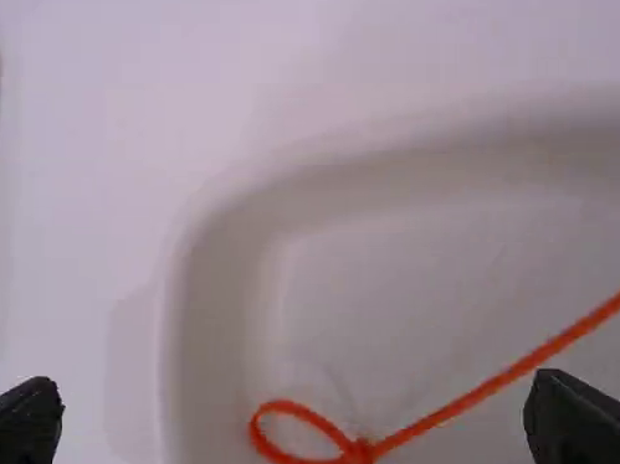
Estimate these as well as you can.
The separation between the fingertips and the orange-red strap at 358,453 measures 9 cm.
